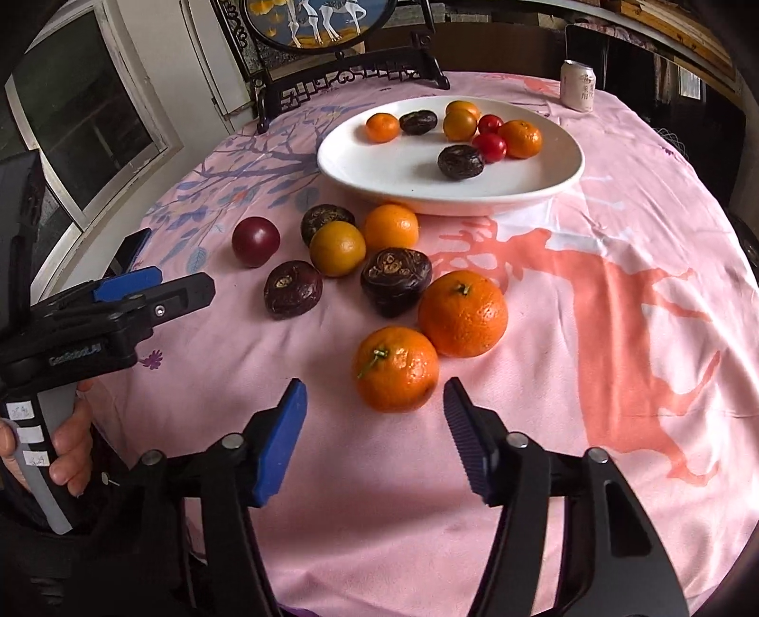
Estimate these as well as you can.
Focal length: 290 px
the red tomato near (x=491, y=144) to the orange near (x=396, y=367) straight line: 0.218 m.
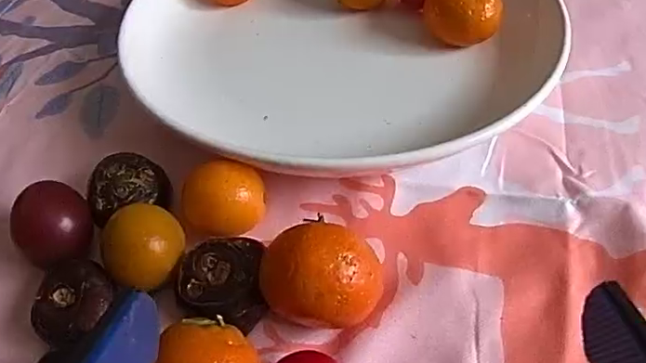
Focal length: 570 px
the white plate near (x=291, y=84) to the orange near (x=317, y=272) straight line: 0.140 m.
